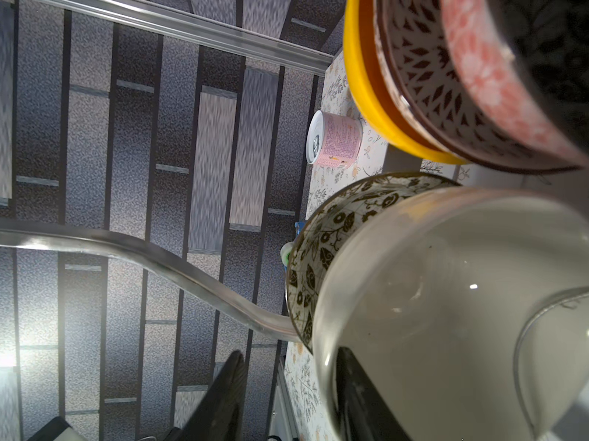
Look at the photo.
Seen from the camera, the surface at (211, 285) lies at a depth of 18.1 centimetres.
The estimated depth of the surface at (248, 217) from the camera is 62.6 centimetres.
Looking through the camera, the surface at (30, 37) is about 47.0 centimetres away.
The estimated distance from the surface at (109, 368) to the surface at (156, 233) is 34.1 centimetres.
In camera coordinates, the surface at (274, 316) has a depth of 20.4 centimetres.
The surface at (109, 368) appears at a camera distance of 59.4 centimetres.
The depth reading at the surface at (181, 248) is 59.7 centimetres.
